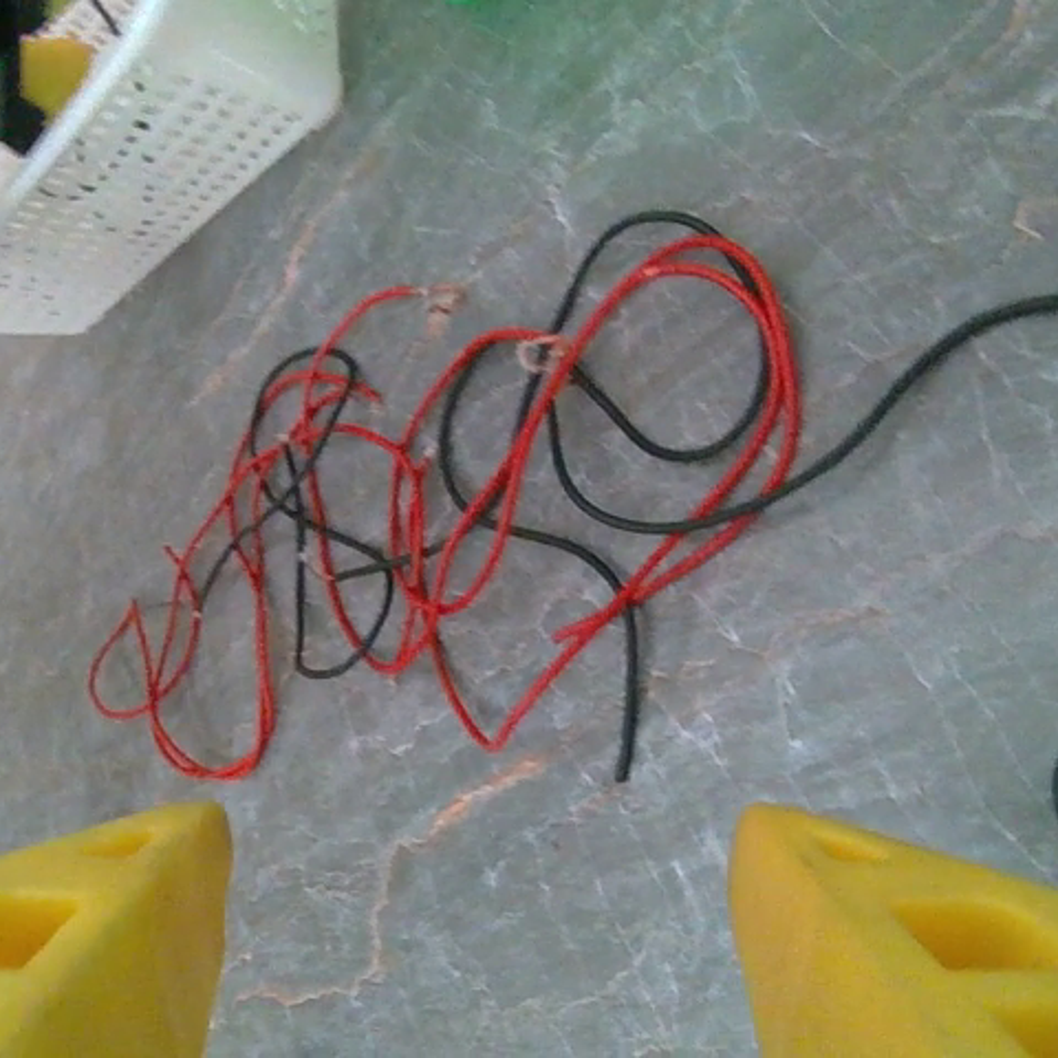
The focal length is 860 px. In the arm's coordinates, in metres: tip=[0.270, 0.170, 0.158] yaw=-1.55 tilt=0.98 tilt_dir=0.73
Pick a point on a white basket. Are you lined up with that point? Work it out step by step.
White basket: pixel (190, 104)
Going straight down, the gripper lands at: (926, 781)
Error right in the picture ≈ -0.225 m
Error up in the picture ≈ 0.258 m
Picture right, in the arm's axes = (cos(yaw), sin(yaw)) = (cos(-1.55), sin(-1.55)) = (0.021, -1.000)
Picture up, in the arm's axes = (-sin(yaw), cos(yaw)) = (1.000, 0.021)
Move = error right · picture right + error up · picture up = -0.225 · (0.021, -1.000) + 0.258 · (1.000, 0.021) = (0.253, 0.230) m
New position = tip + move = (0.270, 0.170) + (0.253, 0.230) = (0.523, 0.400) m
Length of the move = √(0.253² + 0.230²) = 0.342 m
Lined up (within 0.02 m)? 0.342 ≥ 0.02, so no
